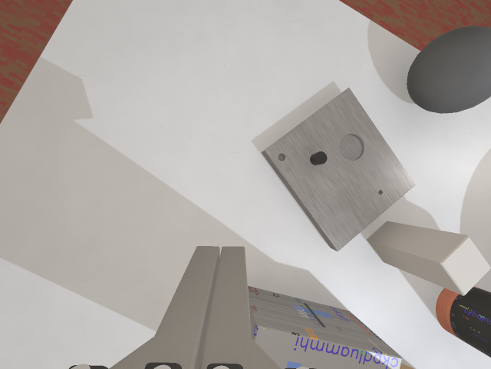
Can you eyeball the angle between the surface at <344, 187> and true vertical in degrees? 90°
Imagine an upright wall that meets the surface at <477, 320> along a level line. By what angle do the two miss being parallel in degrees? 0°
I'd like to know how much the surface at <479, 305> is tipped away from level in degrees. 90°
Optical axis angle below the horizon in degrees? 82°
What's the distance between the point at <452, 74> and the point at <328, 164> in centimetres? 12.2 cm
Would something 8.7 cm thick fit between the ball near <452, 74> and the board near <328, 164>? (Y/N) N
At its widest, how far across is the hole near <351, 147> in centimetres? 2.6 cm
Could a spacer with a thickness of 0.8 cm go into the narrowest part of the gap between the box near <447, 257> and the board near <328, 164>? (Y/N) Y
